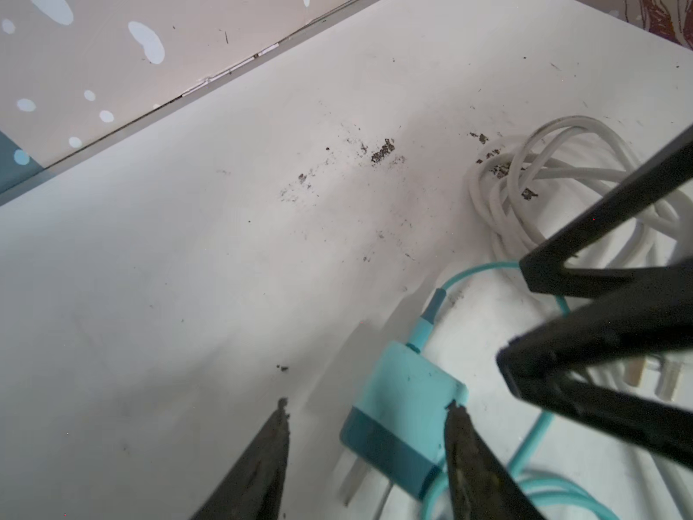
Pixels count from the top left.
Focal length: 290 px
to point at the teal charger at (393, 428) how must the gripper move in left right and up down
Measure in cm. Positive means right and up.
1.3, -2.3
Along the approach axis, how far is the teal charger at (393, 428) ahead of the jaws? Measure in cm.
1.4
